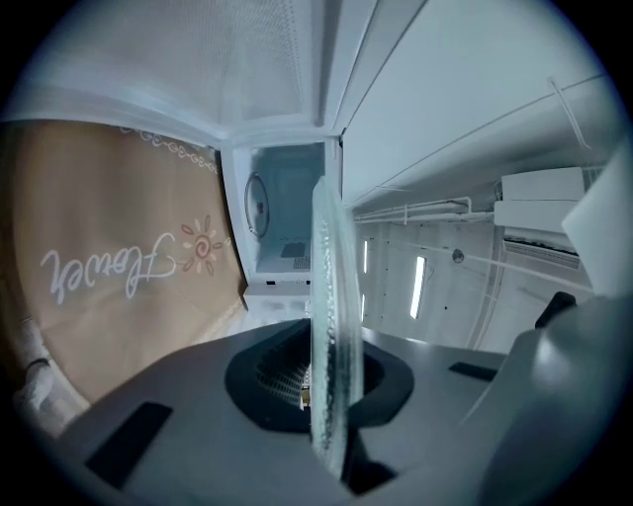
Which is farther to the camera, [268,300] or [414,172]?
[414,172]

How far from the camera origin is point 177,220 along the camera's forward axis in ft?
0.551

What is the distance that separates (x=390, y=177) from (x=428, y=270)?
2.357 m

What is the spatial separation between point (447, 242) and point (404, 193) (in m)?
1.351

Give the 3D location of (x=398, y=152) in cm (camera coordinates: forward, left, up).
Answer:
(121.0, -80.1, 95.6)

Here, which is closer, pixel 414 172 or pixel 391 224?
pixel 414 172

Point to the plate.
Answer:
(324,325)

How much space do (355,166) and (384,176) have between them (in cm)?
56.5

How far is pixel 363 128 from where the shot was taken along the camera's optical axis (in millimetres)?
909

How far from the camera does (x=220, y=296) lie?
269 millimetres

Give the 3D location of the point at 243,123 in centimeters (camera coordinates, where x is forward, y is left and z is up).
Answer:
(15.9, 10.0, 17.7)

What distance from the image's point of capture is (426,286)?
118.00 inches

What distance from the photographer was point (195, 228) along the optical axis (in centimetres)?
20.8

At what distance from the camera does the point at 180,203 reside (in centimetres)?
17.1

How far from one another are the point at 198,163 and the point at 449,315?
12.478 ft

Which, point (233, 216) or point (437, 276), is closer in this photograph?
point (233, 216)

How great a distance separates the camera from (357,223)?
574.2 centimetres

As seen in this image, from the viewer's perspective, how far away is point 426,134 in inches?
32.86
